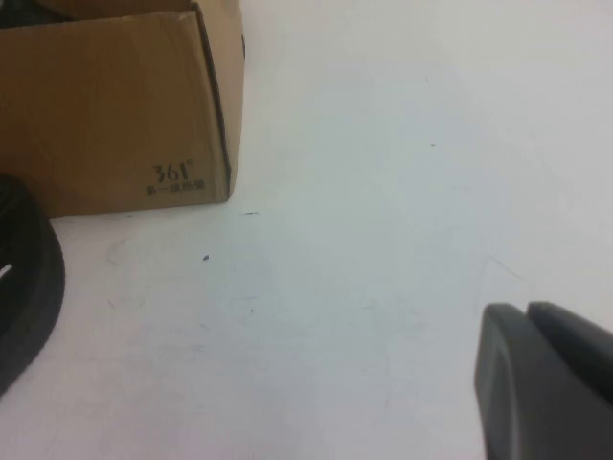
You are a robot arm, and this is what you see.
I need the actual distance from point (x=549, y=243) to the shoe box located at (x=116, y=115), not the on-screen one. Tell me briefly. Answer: Straight line: 249 millimeters.
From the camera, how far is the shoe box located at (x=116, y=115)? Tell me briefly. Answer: Estimated at 321 millimeters.
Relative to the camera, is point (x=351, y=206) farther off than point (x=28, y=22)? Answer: no
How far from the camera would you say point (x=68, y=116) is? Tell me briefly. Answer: Approximately 319 millimeters.
